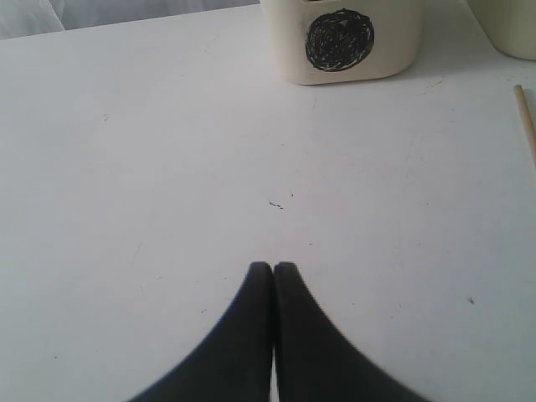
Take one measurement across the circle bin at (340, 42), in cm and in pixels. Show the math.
Actual size ≈ 14.2 cm
Edge pixels: (271, 42), (418, 42)
Size in pixels = 418 - 271 = 147 px
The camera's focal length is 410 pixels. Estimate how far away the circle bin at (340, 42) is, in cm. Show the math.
Depth = focal length * actual size / size in pixels = 410 * 14.2 / 147 = 39.6 cm
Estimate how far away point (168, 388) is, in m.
0.06
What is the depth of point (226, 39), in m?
0.58
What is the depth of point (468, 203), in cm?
29.5
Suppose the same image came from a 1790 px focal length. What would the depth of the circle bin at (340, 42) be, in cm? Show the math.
Depth = focal length * actual size / size in pixels = 1790 * 14.2 / 147 = 172.9 cm
